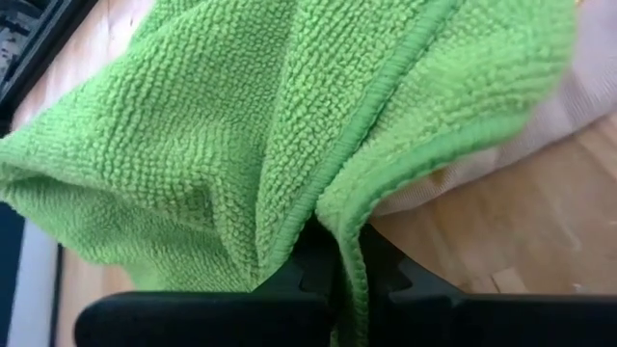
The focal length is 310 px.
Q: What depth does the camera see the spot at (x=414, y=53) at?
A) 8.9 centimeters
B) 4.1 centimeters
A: A
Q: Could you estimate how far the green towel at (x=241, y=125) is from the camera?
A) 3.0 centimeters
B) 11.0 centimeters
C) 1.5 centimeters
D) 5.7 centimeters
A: B
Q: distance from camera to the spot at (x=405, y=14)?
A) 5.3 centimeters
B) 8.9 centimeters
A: B
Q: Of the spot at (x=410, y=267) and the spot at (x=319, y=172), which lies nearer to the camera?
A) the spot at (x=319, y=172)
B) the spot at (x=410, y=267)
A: B
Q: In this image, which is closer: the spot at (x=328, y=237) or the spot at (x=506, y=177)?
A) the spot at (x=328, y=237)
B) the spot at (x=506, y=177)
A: A
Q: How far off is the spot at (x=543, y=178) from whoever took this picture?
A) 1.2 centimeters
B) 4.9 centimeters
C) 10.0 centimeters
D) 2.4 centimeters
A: C
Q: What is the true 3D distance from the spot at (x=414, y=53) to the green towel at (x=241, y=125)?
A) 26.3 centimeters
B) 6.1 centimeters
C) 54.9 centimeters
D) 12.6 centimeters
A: B
